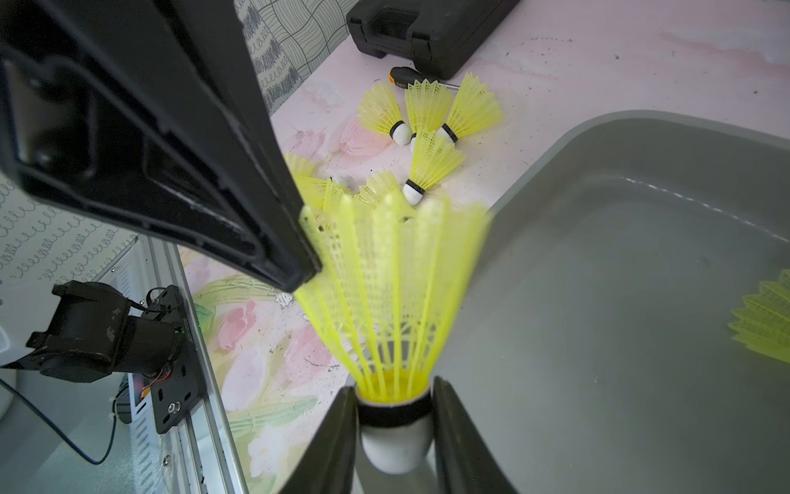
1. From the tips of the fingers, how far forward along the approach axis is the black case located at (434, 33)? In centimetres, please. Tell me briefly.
Estimated 37.3 centimetres.
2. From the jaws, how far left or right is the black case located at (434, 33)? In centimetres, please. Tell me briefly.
Something like 5.3 centimetres right.
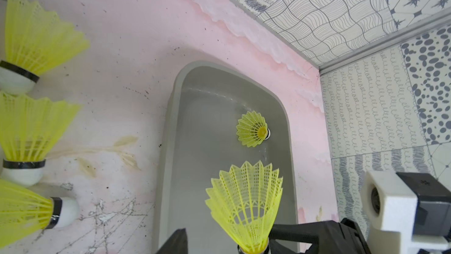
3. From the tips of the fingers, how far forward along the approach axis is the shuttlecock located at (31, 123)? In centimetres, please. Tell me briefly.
Estimated 9.8 centimetres.
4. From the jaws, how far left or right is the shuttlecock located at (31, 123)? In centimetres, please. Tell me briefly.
Something like 19.4 centimetres left.
